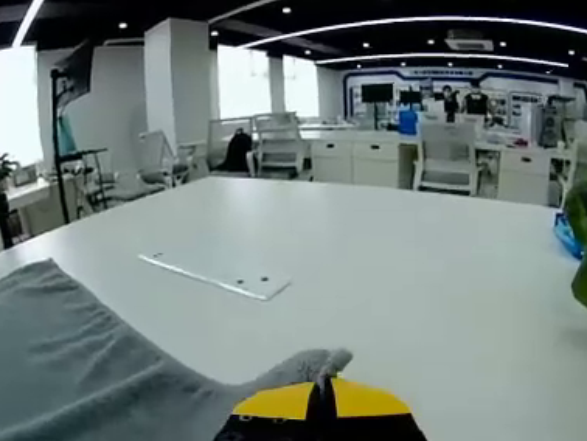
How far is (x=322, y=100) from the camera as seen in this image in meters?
6.109

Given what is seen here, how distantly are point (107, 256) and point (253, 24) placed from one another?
5645mm

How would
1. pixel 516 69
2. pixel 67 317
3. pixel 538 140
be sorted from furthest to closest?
pixel 516 69 → pixel 538 140 → pixel 67 317

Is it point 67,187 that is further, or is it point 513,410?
point 67,187

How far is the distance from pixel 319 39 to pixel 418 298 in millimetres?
6555

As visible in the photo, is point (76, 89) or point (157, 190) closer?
point (76, 89)

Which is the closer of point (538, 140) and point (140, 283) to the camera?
point (140, 283)

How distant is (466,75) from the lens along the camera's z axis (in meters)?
5.340

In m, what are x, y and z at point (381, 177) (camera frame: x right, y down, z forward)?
(0.698, -0.346, 2.555)

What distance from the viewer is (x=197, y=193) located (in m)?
0.985

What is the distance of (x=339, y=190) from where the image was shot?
89.0 cm

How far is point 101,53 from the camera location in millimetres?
4049

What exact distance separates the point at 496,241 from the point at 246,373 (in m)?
0.467

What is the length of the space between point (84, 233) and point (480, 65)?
679.7 centimetres

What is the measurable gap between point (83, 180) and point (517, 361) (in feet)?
8.557

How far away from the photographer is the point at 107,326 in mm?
333

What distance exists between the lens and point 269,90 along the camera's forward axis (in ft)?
20.454

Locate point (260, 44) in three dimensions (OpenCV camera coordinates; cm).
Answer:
(-68.7, -346.3, 578.9)

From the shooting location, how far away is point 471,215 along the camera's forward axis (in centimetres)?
63.8

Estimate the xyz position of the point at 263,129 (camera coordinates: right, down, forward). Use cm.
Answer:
(-28.3, -84.2, 296.6)

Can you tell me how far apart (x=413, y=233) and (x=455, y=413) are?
1.281ft

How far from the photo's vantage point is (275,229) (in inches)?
24.57

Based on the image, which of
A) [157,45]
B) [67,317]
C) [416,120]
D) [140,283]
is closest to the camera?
[67,317]
